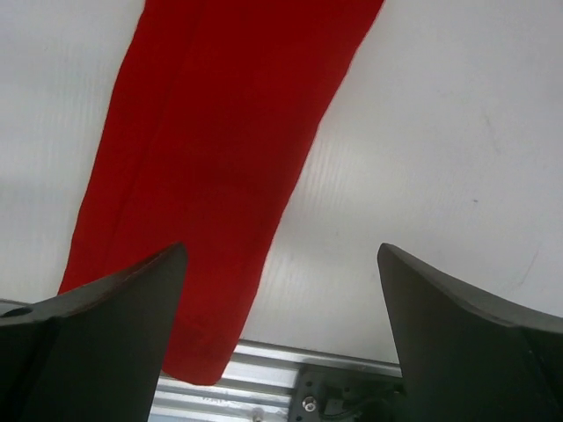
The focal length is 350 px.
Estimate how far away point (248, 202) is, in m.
0.304
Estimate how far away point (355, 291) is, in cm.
32.9
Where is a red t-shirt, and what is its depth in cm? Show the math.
Position in the image: (229, 132)
Edges: (107, 115), (290, 194)
Apparent span = sqrt((290 - 107)^2 + (194 - 115)^2) = 199 px
Physical span ≈ 16.4 cm
Distance = focal length * physical span / apparent span = 350 * 16.4 / 199 = 28.8 cm
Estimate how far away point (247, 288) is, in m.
0.315
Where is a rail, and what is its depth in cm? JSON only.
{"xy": [281, 378], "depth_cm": 33.6}
